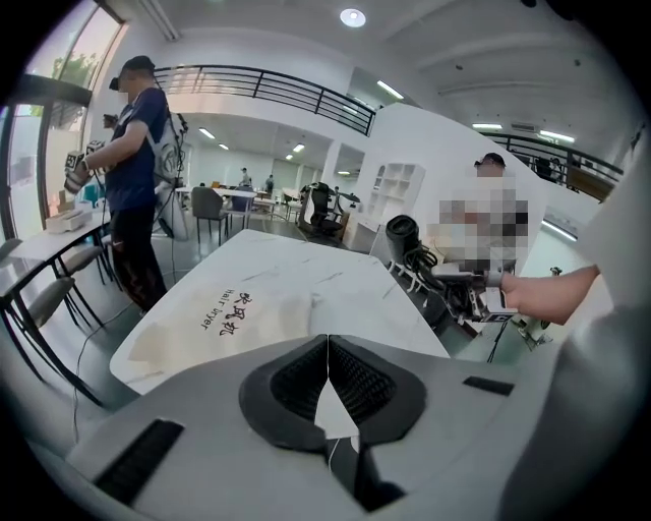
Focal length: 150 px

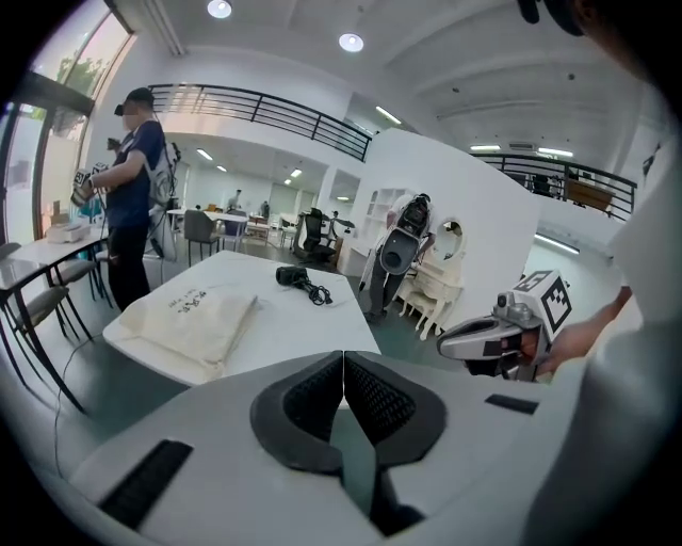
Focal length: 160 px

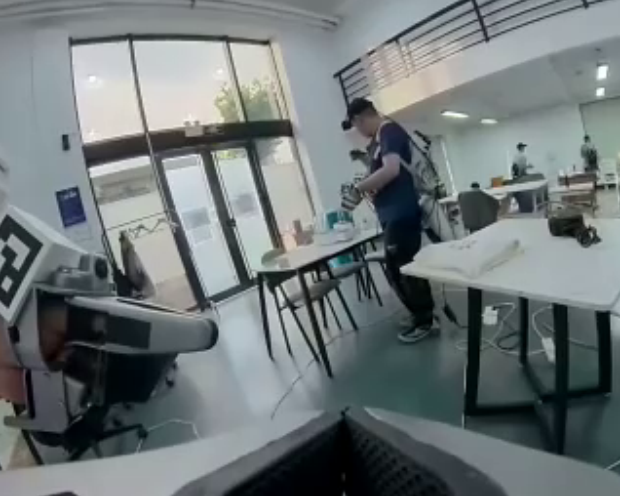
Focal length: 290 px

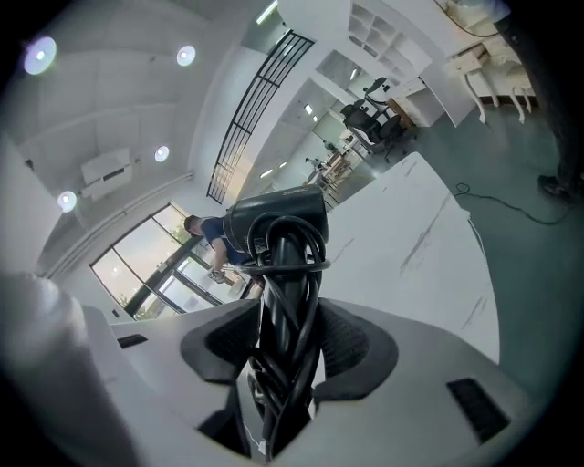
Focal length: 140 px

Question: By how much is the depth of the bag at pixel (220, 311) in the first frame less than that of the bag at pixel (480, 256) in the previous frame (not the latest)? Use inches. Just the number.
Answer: 22.3

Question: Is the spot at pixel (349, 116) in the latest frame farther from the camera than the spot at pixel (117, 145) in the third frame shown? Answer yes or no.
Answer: no

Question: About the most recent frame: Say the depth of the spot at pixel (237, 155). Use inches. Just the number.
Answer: 158.7

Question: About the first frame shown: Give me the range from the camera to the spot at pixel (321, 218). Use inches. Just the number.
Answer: 110.4

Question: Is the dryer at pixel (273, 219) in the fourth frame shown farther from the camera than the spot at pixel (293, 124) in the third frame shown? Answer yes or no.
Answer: no

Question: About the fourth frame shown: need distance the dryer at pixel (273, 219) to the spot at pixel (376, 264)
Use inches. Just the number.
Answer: 9.3

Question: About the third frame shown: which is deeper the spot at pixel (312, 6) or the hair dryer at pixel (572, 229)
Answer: spot at pixel (312, 6)

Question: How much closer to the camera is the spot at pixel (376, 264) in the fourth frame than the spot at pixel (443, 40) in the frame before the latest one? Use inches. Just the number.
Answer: 147.0

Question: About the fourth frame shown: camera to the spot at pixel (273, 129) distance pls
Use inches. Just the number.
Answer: 131.5

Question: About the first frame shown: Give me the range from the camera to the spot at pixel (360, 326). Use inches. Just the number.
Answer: 13.7

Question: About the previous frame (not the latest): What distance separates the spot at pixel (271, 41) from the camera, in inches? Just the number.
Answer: 204.7

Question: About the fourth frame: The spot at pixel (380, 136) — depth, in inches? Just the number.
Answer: 65.8

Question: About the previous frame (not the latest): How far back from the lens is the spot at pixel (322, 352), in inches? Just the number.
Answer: 69.4

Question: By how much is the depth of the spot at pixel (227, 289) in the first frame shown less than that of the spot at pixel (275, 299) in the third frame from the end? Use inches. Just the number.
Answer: 9.8

